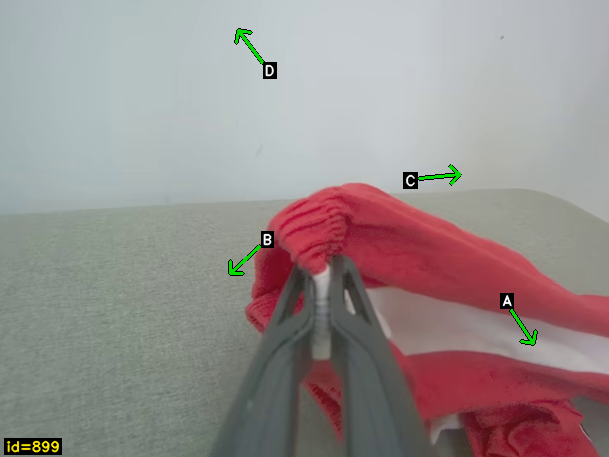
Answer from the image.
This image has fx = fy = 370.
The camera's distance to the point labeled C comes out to 73 cm.
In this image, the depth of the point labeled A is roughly 17 cm.
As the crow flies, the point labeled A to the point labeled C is 61 cm.
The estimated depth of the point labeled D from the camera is 48 cm.
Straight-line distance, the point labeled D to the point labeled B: 35 cm.
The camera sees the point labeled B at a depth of 27 cm.
